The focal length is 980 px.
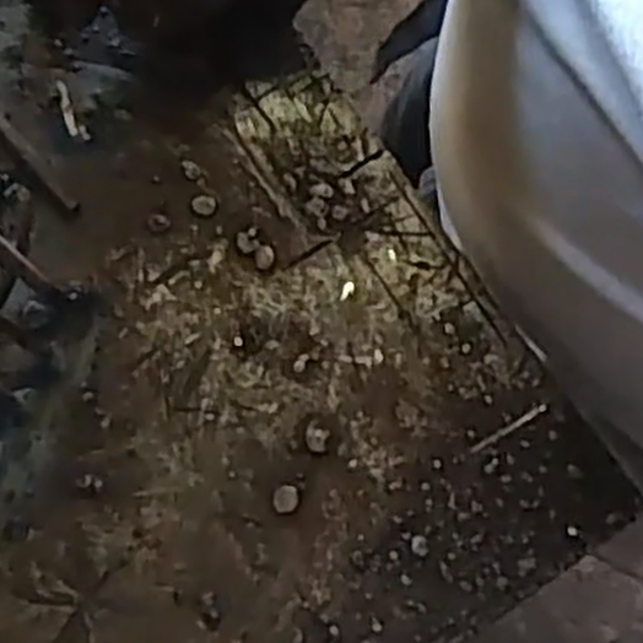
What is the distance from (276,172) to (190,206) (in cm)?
3.3

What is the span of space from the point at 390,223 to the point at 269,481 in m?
0.096

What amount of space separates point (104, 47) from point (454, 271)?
5.85 inches

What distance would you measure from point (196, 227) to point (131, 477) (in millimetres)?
85

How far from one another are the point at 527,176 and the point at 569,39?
0.043 metres

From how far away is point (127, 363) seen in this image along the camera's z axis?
0.319m

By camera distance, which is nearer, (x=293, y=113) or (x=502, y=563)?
(x=502, y=563)

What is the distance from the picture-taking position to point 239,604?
11.95 inches

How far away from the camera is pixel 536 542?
31.3 cm

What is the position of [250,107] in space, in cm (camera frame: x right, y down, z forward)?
(-2.5, -7.6, 34.4)

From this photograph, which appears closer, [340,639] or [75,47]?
[340,639]

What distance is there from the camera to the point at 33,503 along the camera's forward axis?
12.06 inches

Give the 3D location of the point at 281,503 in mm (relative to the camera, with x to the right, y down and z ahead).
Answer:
(-13, 56, 310)

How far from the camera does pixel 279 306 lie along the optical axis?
1.075 feet

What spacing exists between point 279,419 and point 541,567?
9.1 cm

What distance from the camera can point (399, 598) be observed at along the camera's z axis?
0.307m

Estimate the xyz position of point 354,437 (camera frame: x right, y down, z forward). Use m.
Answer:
(0.010, 0.036, 0.320)

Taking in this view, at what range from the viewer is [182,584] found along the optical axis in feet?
0.996

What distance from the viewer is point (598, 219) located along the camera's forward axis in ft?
0.891

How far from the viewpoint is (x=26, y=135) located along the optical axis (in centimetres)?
33.3
